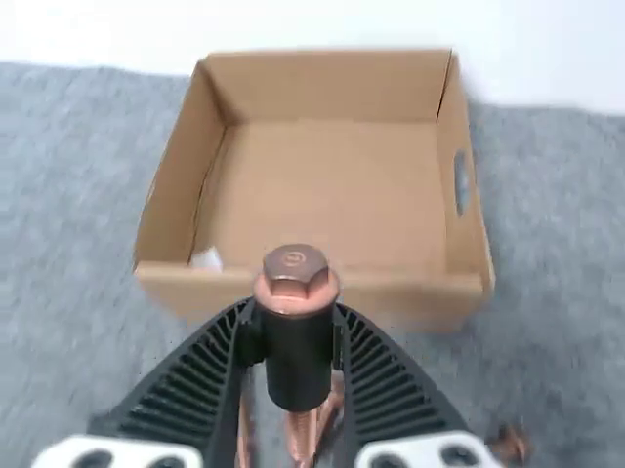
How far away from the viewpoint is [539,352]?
0.271m

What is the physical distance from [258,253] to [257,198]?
1.92 inches

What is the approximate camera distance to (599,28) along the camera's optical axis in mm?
318

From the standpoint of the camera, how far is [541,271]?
299 millimetres

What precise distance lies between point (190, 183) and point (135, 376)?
0.140 metres

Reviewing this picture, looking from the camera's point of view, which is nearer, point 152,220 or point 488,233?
point 152,220

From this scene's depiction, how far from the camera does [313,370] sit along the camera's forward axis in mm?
122

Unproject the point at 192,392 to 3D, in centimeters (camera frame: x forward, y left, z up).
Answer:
(9.0, 2.6, -3.2)

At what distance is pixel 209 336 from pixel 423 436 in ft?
0.178

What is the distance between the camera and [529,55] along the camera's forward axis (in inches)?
13.66

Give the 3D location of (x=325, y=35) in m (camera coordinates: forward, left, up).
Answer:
(0.370, -0.003, 0.167)

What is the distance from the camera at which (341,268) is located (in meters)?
0.306

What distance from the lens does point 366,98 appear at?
13.69 inches

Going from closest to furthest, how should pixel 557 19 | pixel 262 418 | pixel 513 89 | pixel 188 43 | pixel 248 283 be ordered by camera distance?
1. pixel 248 283
2. pixel 262 418
3. pixel 557 19
4. pixel 513 89
5. pixel 188 43

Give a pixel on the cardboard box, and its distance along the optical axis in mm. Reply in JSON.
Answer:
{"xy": [322, 84], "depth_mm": 336}

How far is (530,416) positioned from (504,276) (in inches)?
3.50

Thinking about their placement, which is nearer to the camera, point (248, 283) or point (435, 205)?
point (248, 283)

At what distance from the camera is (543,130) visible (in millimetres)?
366
